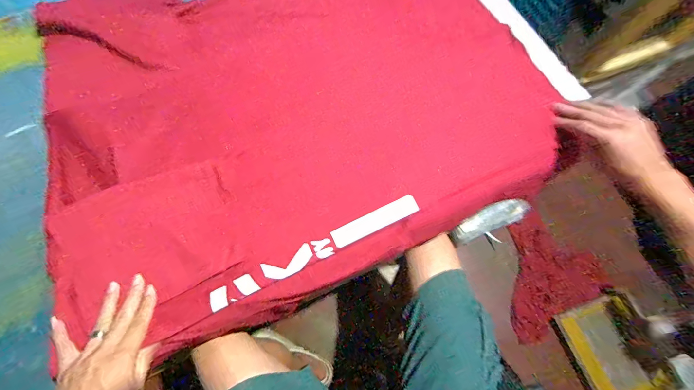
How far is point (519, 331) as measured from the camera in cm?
116.0

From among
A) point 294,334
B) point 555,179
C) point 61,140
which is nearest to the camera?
point 61,140

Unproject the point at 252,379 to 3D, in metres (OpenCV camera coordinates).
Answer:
(-0.169, 0.329, 0.594)

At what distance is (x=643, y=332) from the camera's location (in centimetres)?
105.7

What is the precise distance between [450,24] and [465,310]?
532 mm

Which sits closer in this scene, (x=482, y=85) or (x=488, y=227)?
(x=482, y=85)

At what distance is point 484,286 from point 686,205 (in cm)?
83.4

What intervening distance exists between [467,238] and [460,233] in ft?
0.12

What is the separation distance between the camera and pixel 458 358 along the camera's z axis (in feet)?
1.96

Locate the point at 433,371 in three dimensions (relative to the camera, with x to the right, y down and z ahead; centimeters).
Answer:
(15.9, 32.4, 60.8)

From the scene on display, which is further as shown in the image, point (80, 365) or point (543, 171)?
point (543, 171)

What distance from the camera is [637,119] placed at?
0.47 metres

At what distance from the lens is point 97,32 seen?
0.55 m

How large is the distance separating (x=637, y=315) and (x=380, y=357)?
942mm

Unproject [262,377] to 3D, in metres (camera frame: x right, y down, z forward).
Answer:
(-0.153, 0.330, 0.600)

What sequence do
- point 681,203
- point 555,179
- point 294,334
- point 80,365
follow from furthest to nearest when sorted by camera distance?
1. point 294,334
2. point 555,179
3. point 681,203
4. point 80,365

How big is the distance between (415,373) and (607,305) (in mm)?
882

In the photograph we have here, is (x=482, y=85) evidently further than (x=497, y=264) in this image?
No

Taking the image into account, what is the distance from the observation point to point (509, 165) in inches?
25.95

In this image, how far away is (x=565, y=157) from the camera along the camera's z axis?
0.56 metres

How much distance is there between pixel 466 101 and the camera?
667mm

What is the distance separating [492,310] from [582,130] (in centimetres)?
89.3

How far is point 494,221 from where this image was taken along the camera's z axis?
1164 mm
